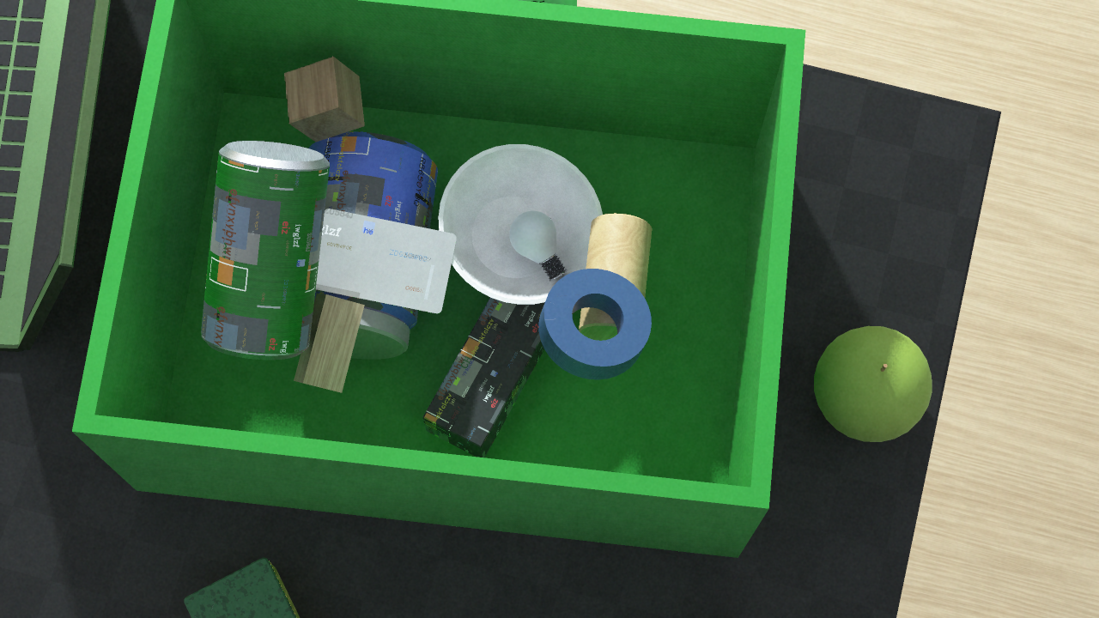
Query: Distance from camera: which is greater, the spot at pixel x=842, y=233 or the spot at pixel x=1005, y=208?
1. the spot at pixel x=1005, y=208 2. the spot at pixel x=842, y=233
Result: 1
Query: distance from camera to the spot at pixel x=852, y=63?
1. 229.2 centimetres 2. 363.5 centimetres 3. 576.7 centimetres
Result: 1
Query: Find the distance between the card at pixel x=385, y=261 and the camera.
1. 69.1 centimetres 2. 114.0 centimetres
Result: 2
